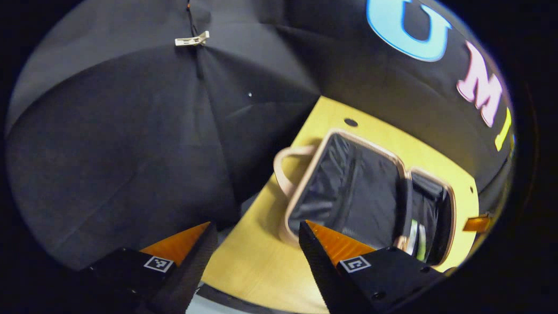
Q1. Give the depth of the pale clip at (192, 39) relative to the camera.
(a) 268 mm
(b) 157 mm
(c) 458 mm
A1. (a)

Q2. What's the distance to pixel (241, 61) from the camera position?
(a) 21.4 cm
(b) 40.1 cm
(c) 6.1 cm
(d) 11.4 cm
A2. (b)

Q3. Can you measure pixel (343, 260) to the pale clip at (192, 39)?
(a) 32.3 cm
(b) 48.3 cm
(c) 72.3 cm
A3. (b)

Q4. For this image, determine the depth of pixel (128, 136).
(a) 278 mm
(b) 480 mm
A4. (a)

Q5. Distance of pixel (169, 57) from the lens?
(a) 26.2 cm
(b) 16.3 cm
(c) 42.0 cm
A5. (a)

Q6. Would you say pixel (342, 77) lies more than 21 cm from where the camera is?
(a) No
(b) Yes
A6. (b)

